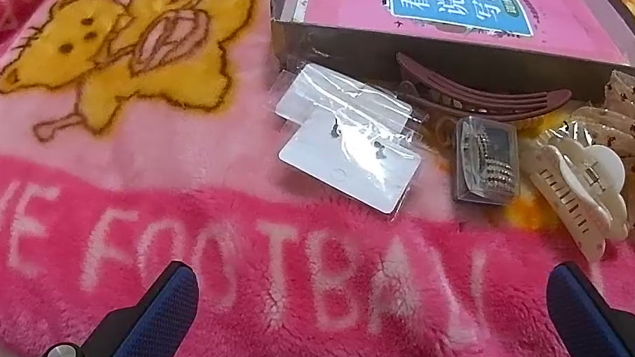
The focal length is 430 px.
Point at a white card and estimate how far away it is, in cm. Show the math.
Position in the image: (372, 170)
Edge pixels: (298, 129), (407, 186)
Span in pixels = √((407 - 298)² + (186 - 129)²) = 123 px
Physical span ≈ 6.5 cm
Distance = focal length × physical span / span in pixels = 430 × 6.5 / 123 = 22.7 cm
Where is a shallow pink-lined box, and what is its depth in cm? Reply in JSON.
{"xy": [503, 14], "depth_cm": 35.2}
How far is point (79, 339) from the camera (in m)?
0.159
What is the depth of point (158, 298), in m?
0.089
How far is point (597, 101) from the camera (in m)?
0.293
